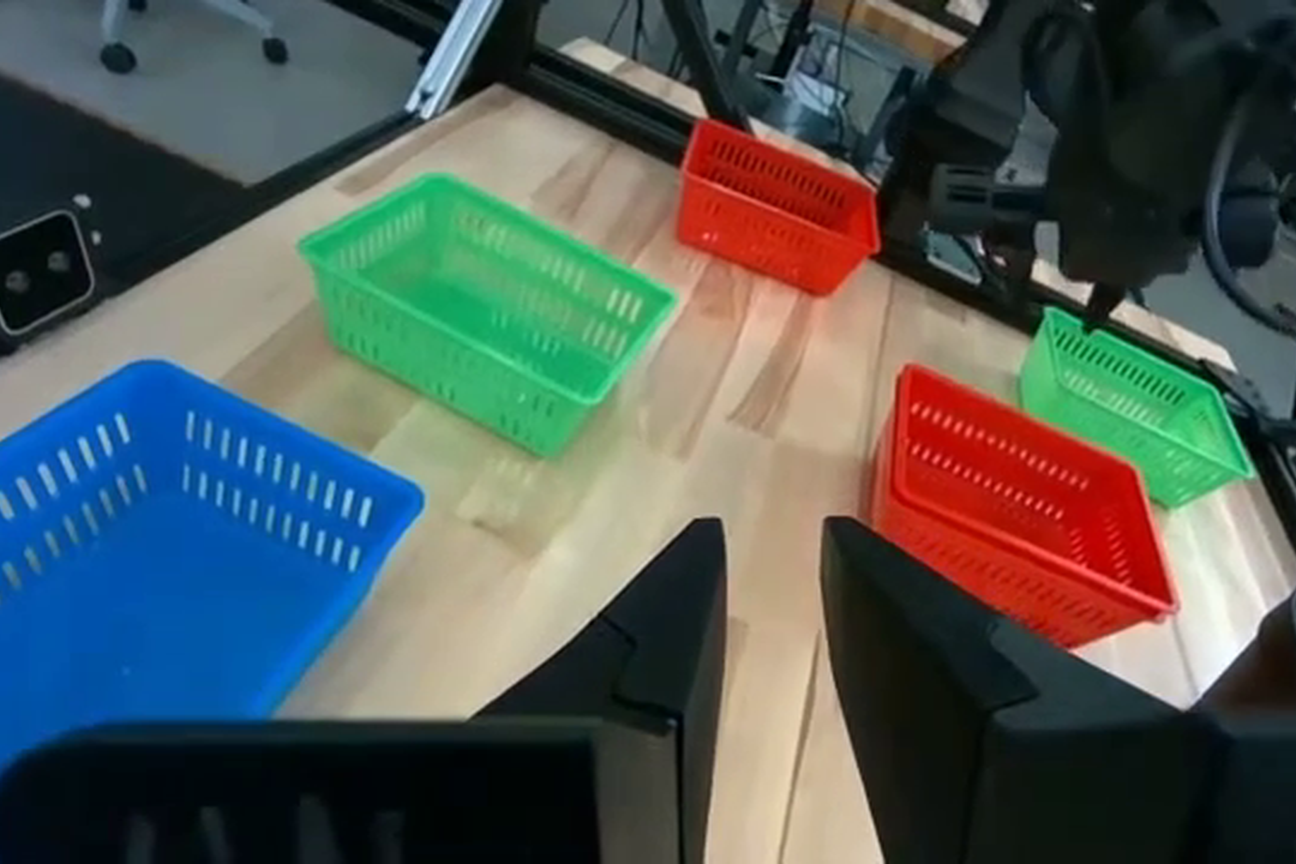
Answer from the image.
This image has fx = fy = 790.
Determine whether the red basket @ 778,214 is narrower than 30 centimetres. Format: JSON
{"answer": true}
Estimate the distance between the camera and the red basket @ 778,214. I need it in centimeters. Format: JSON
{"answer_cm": 55.0}
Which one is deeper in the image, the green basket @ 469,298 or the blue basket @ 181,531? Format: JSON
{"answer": "green basket"}
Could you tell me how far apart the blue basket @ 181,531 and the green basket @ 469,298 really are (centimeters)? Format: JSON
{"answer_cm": 20.1}
